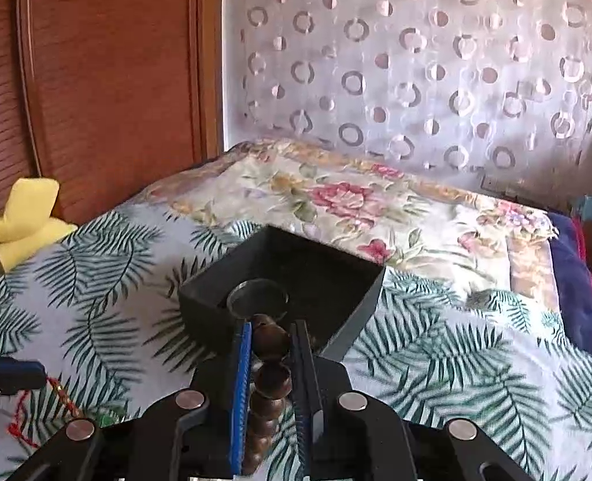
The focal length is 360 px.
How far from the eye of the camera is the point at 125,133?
104.5cm

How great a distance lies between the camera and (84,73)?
812 millimetres

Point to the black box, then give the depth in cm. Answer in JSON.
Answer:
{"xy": [285, 278], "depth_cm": 35.2}

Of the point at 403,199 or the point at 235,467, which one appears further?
the point at 403,199

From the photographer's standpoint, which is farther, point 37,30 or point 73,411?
point 37,30

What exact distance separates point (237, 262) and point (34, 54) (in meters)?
0.848

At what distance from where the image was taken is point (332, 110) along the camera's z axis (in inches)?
81.19

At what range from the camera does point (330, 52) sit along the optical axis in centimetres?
188.2

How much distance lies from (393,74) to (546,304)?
1526 millimetres

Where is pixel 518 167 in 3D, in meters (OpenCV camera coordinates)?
(1.273, -0.414, 1.718)

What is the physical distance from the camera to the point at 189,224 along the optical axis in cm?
46.4

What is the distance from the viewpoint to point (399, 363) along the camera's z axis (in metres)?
0.282

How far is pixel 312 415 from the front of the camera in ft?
0.244

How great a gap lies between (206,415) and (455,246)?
101.7cm

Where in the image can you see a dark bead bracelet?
(269, 386)

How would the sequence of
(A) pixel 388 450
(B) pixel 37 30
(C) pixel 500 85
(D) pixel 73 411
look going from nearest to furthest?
(A) pixel 388 450 → (D) pixel 73 411 → (B) pixel 37 30 → (C) pixel 500 85

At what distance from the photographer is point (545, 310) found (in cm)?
72.2

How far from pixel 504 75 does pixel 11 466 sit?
219.2 centimetres

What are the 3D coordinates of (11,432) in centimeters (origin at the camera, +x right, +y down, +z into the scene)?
(-22.2, 15.3, 18.2)
